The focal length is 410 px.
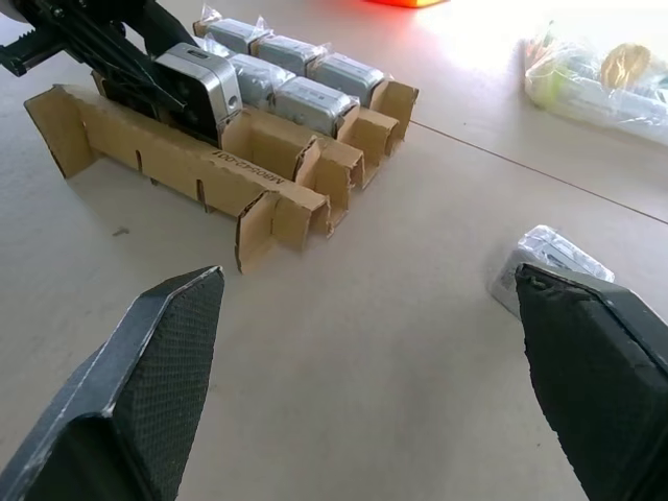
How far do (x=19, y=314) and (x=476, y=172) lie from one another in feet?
0.924

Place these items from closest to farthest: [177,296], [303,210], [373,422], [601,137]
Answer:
[177,296] → [373,422] → [303,210] → [601,137]

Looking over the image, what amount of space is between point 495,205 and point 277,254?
0.149 meters

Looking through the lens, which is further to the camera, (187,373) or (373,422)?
(373,422)

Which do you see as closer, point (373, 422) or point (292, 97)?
point (373, 422)

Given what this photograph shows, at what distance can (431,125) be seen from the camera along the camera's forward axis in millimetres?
322

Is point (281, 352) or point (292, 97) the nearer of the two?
point (281, 352)

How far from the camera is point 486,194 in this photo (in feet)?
0.908

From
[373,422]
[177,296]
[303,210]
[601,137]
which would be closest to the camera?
[177,296]

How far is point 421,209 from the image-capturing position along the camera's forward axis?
0.262m

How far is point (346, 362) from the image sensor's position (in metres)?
0.187

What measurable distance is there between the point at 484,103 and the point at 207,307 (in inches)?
13.17

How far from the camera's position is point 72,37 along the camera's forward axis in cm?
20.9

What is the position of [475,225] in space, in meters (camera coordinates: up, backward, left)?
(0.014, -0.256, -0.091)

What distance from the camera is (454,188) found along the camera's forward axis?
10.95 inches

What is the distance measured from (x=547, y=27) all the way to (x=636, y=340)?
378mm

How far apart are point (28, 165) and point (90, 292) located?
0.115m

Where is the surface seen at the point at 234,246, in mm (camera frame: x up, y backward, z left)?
(1, -229, 52)

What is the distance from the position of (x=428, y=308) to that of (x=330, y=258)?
0.059m

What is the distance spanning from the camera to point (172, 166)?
0.233m

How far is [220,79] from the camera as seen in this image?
0.713ft

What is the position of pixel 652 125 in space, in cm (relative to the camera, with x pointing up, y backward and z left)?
(9.6, -31.7, -25.2)

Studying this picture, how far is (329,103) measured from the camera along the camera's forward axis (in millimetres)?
243
